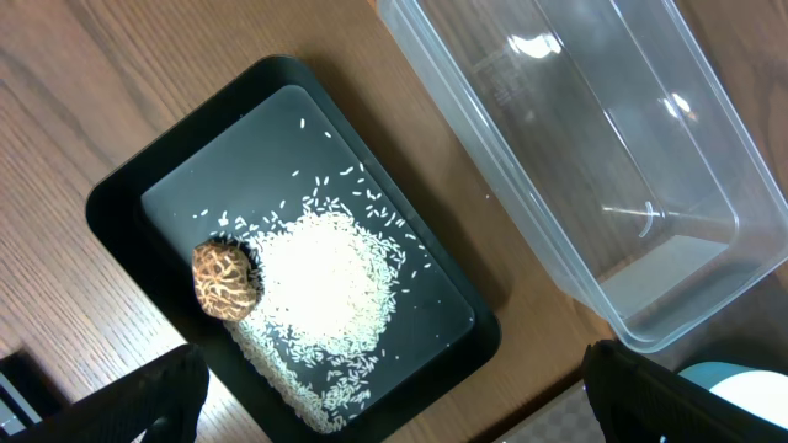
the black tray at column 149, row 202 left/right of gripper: left
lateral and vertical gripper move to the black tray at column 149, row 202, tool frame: 19 centimetres to the left, then 5 centimetres down
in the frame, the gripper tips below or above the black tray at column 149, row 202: below
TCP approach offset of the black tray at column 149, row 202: 22 centimetres
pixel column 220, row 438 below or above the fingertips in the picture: below
